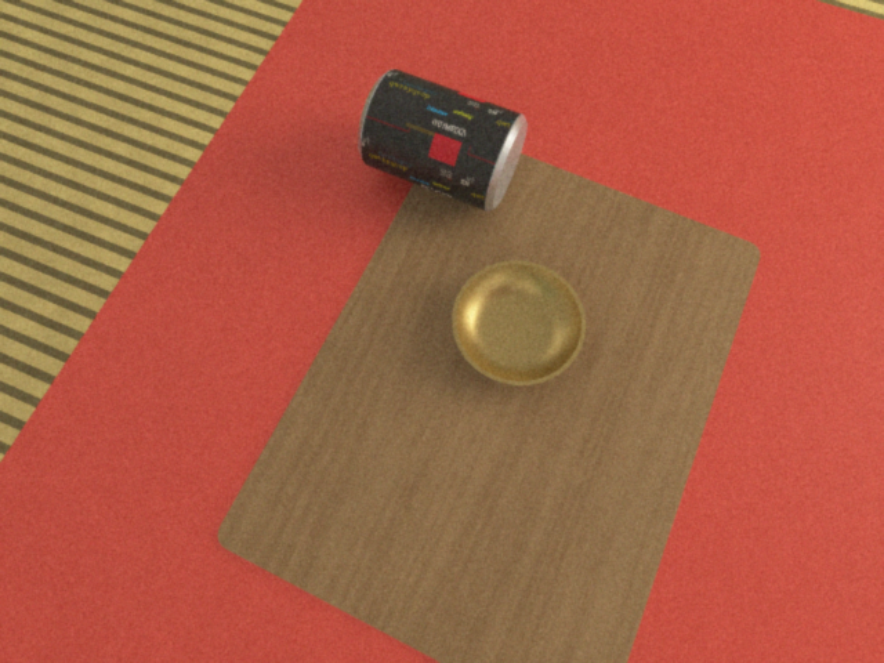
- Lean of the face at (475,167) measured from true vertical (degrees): 41 degrees
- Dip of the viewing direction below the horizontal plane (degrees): 70 degrees
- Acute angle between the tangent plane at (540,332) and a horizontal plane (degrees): 0 degrees
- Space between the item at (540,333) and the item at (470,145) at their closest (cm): 4 cm
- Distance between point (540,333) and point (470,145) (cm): 14 cm
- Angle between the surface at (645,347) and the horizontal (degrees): 0 degrees
